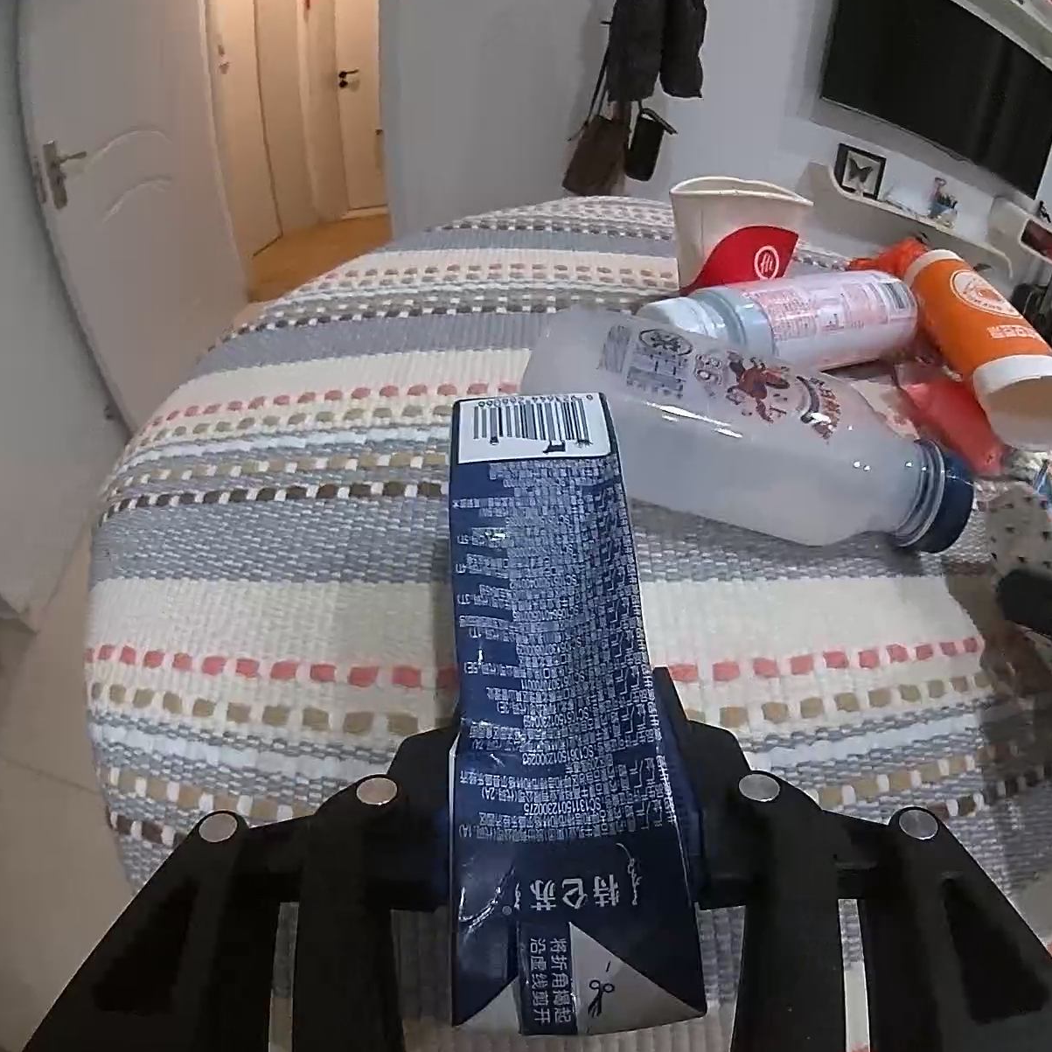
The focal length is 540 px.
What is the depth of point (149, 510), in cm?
18.2
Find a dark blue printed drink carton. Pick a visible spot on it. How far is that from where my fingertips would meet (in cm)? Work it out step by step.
Where the fingertips would meet: pixel (569, 693), depth ≈ 13.1 cm
Dark blue printed drink carton: pixel (573, 922), depth ≈ 6.6 cm
Forward = object depth − fingertip depth = 6.6 − 13.1 = -6.5 cm
Right of the fingertips ≈ 0.1 cm
Down from the fingertips ≈ 2.0 cm
Straight-line distance = √(forward² + right² + down²) = √((-6.5)² + 0.1² + 2.0²) = 6.8 cm
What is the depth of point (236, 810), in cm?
12.1
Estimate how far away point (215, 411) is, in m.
0.22
